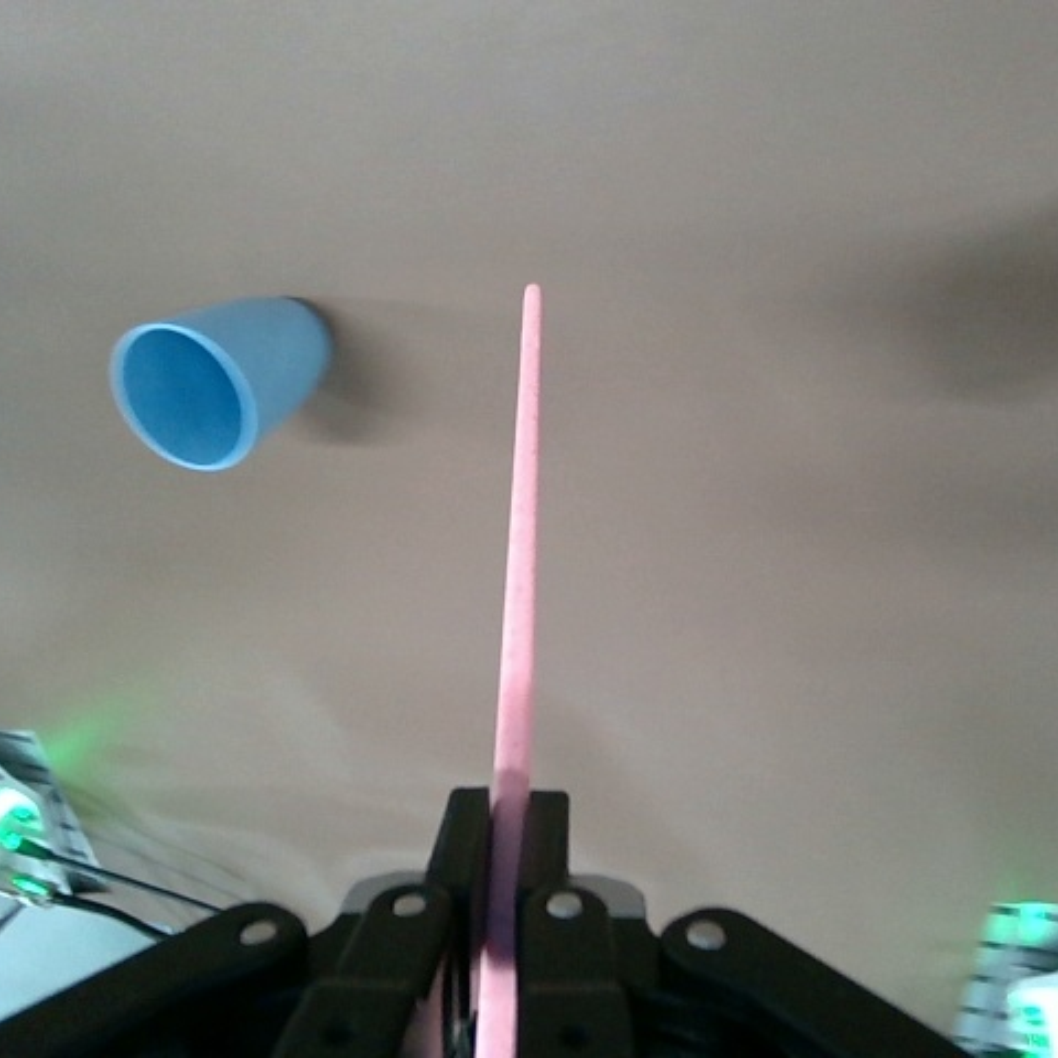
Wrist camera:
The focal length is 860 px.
Query: will need to grip the blue cup, how wide is it
(in cm)
Result: 7.8 cm
Query: how long the blue cup is? (in cm)
Result: 11.9 cm
Query: Tell me how far into the scene the blue cup sits, measured from the camera. (in cm)
Result: 48.9 cm
